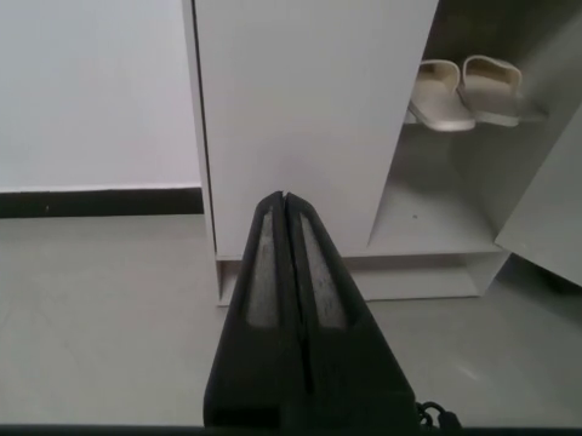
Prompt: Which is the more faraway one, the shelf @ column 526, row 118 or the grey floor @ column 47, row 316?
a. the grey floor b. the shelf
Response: a

